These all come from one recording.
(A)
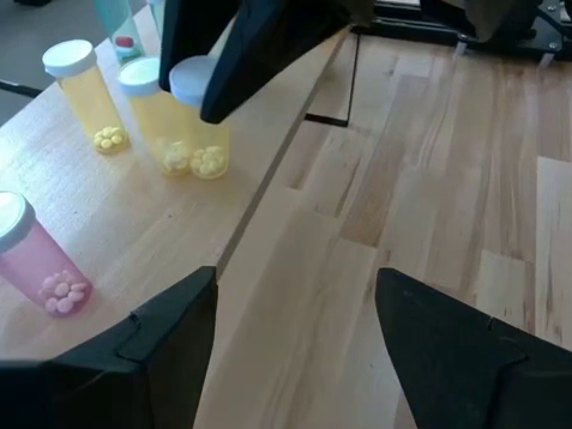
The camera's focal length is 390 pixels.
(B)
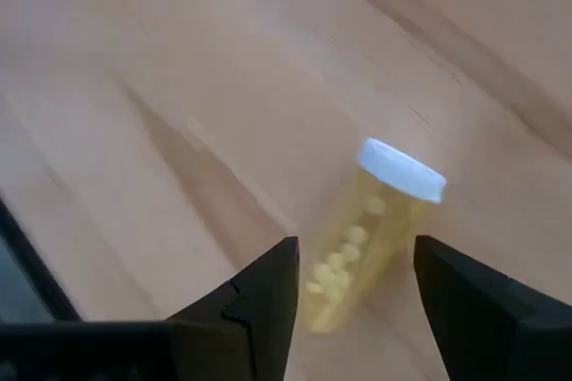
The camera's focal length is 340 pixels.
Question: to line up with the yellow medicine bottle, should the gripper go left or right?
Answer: right

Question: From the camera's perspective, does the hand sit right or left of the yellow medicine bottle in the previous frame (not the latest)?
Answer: right

